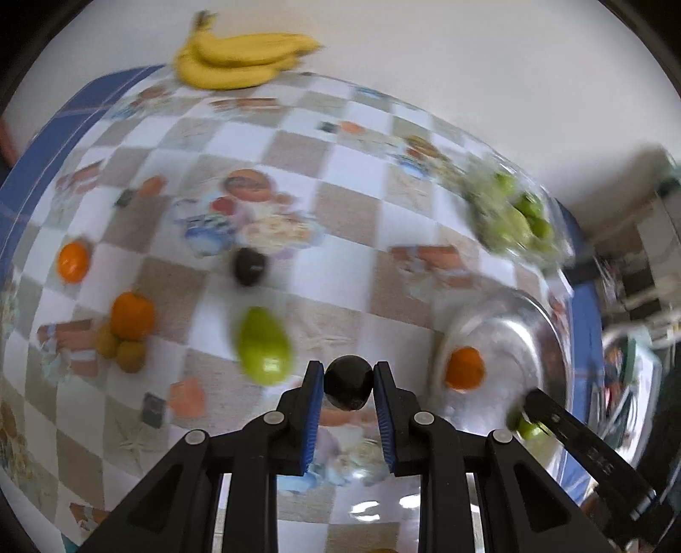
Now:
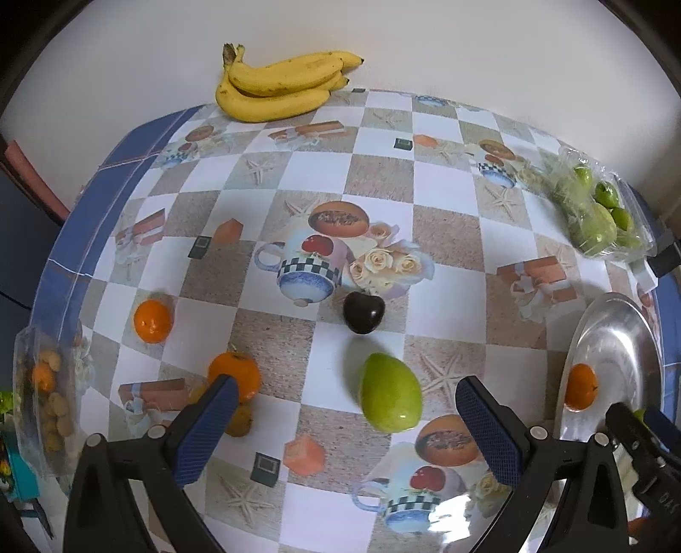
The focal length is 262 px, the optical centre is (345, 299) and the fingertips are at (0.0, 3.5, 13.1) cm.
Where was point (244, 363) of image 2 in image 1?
[141, 302]
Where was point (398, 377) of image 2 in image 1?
[271, 331]
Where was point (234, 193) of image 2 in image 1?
[165, 152]
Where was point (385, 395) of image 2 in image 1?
[258, 346]
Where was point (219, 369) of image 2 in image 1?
[120, 306]
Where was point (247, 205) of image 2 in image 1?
[173, 164]
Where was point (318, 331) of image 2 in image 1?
[210, 281]
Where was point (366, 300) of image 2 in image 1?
[254, 257]
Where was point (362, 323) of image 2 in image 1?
[247, 277]
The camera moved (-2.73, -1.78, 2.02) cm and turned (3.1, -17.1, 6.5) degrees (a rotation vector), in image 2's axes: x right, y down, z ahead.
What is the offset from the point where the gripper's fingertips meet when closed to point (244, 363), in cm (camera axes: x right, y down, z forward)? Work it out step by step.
Match in image 1: (141, 302)
Lens distortion: noticeable, but triangulation still works here
With the camera's turn undone = (141, 302) rotated by (-3.1, 17.1, -6.5) degrees = (247, 330)
Disparity in y = 330 - 363 = -33 px
Pixels from centre = 330 - 299 = 31 px
Depth = (focal length * move down - pixels from centre * move ahead) / disparity = (262 * (-1.78) - 31 * 2.02) / (-33) = (-466.36 - 62.62) / (-33) = -528.98 / (-33) = 16.0 cm
Right of the camera ~ -6.6 cm
Down from the camera ~ 4.3 cm
From the fingertips = (right, down, depth) - fingertips = (-6.6, 4.3, 16.0) - (0.0, 3.5, 13.1) = (-6.6, 0.8, 2.9) cm
Is that point where the fingertips would close? no
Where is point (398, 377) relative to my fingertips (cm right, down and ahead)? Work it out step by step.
Match in image 1: (271, 331)
Lens distortion: too large to triangulate
Depth ~ 14.7 cm
Right of the camera ~ 3.1 cm
Down from the camera ~ 4.6 cm
From the fingertips = (right, down, depth) - fingertips = (3.1, 4.6, 14.7) - (0.0, 3.5, 13.1) = (3.1, 1.1, 1.6) cm
Is that point where the fingertips would close? maybe
